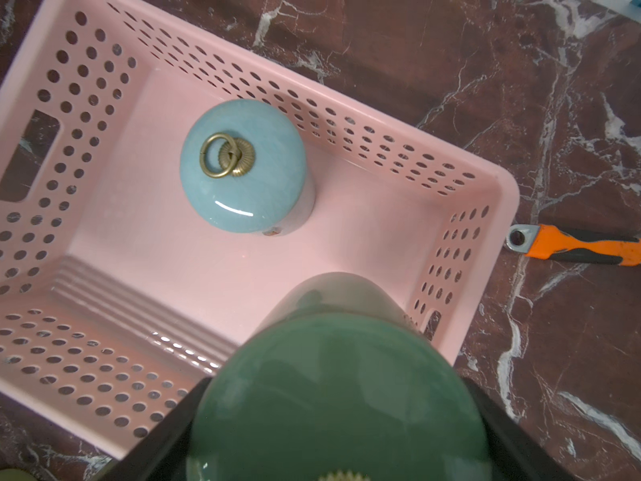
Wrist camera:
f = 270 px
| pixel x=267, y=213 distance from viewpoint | 0.168 meters |
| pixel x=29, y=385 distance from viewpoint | 0.189 meters |
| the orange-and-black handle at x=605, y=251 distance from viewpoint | 0.220 meters |
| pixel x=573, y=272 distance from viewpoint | 0.235 meters |
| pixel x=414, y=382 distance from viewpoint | 0.065 meters |
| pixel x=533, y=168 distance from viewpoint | 0.240 meters |
